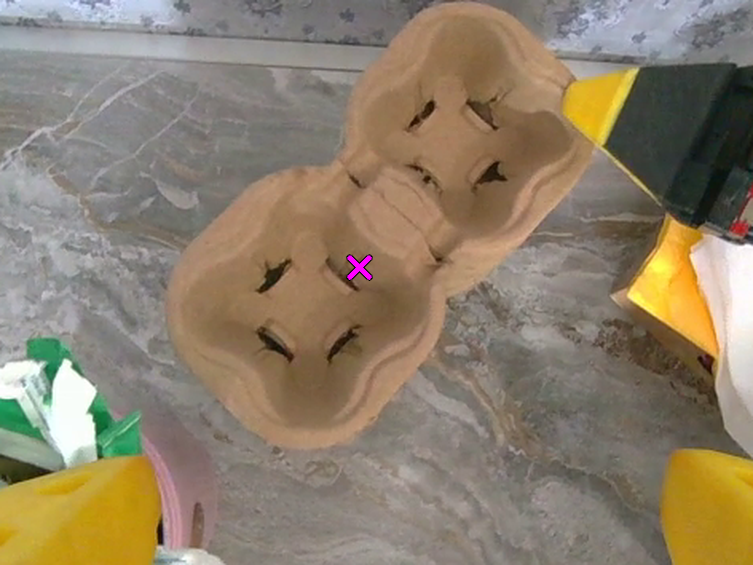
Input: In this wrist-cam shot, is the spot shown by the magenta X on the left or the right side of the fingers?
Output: left
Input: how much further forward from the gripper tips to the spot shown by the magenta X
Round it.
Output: 0.20 metres
